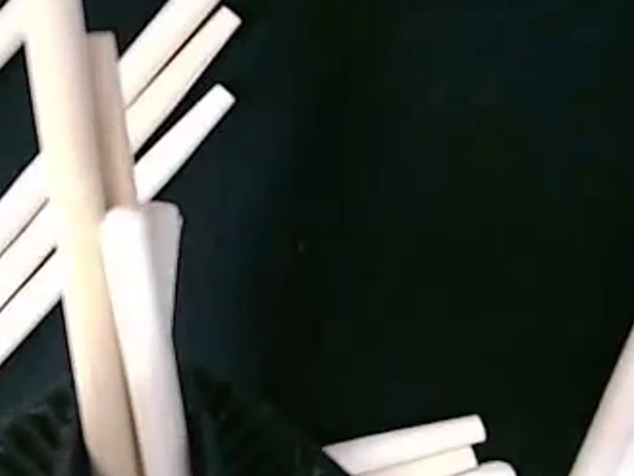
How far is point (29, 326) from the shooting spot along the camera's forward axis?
142 millimetres

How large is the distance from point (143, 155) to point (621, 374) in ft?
0.28

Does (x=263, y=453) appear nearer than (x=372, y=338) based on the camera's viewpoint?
Yes

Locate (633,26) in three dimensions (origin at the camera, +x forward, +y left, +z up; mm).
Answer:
(141, -46, 31)

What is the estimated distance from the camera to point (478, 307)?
0.15 metres

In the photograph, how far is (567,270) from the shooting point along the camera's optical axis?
14.7 cm

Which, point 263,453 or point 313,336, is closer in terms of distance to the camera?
point 263,453

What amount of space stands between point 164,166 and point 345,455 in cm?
5.7

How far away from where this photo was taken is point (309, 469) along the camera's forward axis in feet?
0.36

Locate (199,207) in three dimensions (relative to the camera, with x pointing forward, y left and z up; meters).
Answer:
(0.141, 0.019, 0.005)

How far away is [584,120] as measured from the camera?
0.14 meters

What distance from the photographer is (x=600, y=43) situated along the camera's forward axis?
14.1cm

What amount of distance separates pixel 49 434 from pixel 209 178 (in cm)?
5.0

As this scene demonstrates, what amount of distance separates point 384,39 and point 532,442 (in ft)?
0.23

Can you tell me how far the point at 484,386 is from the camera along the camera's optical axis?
14.9cm

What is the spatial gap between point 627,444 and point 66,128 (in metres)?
0.10

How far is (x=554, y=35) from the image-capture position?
14.0 centimetres

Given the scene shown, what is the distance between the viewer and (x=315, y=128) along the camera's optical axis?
0.14 m

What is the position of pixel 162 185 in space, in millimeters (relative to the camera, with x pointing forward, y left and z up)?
(140, 25, 9)
